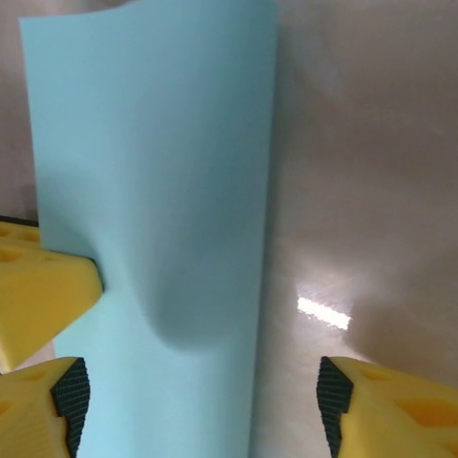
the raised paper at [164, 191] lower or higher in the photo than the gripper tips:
Higher.
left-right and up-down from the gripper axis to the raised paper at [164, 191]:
1 cm to the left / 4 cm up.
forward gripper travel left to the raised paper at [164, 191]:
3 cm.
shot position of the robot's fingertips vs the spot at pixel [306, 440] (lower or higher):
Higher.
